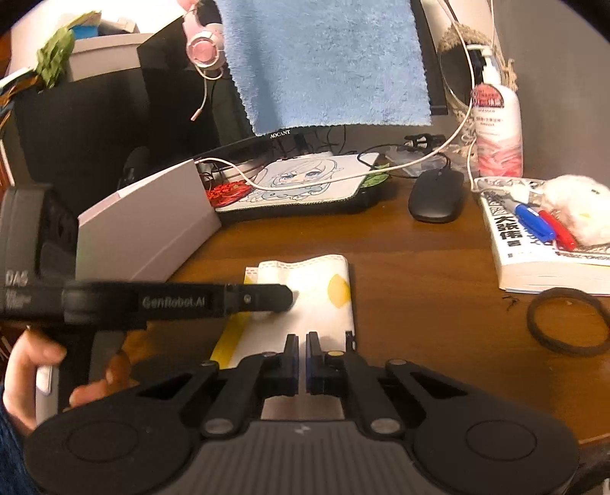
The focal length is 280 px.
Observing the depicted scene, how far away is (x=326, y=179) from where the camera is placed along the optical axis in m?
0.347

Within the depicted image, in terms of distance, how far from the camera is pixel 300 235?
0.311 metres

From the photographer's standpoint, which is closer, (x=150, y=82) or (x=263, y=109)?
(x=263, y=109)

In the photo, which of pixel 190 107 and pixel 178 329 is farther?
pixel 190 107

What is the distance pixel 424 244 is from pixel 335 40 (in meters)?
0.365

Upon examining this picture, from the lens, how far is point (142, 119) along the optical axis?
501mm

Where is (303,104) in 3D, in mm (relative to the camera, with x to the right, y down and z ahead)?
(1, -295, 422)

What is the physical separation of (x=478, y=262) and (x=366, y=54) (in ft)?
1.230

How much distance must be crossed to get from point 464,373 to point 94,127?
27.31 inches

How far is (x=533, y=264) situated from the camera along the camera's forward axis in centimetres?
14.0

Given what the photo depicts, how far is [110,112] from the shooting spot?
43.2cm

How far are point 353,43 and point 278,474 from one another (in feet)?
1.659

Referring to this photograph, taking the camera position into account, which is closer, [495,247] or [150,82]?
[495,247]

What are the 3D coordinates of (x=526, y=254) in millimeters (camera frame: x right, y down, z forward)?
(151, -14, 147)

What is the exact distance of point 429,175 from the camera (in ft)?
0.957

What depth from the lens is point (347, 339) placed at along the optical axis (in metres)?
0.163

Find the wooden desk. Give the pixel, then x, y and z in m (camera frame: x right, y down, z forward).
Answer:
(419, 267), at (0.093, -0.007, 0.212)

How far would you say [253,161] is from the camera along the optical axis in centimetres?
54.3
